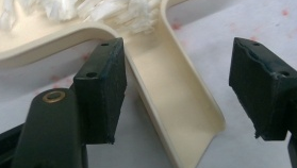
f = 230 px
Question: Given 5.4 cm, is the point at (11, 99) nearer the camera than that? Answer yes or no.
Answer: no

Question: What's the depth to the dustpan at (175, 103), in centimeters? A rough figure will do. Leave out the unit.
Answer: 12

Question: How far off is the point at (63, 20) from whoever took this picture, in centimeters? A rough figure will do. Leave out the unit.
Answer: 13

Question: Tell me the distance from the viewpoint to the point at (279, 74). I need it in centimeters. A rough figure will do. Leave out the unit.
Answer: 7

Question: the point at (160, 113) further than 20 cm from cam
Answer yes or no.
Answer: no

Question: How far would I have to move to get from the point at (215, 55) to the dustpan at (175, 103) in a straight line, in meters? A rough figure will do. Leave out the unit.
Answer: 0.04

